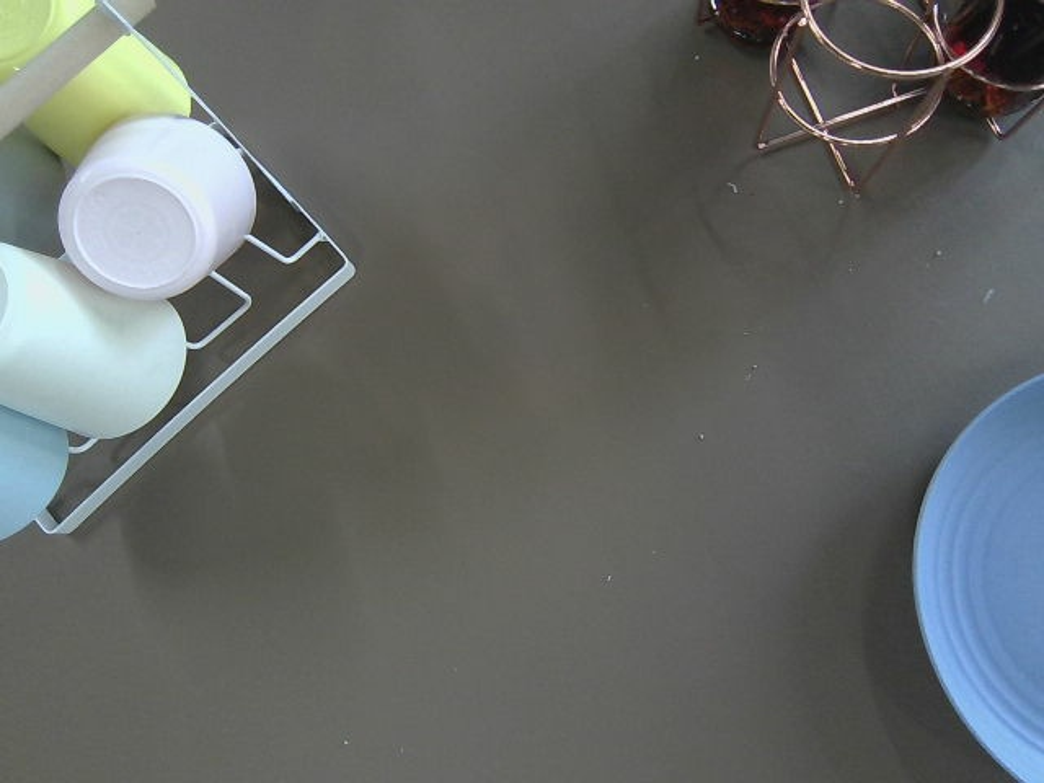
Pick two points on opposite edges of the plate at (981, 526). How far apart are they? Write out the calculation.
Actual span ≈ 15.3 cm
Opposite edges: (978, 415), (978, 741)
Span in pixels = 741 - 415 = 326 px
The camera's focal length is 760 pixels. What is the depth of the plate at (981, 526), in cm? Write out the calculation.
Depth = focal length * actual span / span in pixels = 760 * 15.3 / 326 = 35.7 cm
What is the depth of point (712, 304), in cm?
42.5
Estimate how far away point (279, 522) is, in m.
0.424
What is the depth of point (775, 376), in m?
0.415
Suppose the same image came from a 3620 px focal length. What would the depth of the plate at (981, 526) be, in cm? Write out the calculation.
Depth = focal length * actual span / span in pixels = 3620 * 15.3 / 326 = 169.9 cm
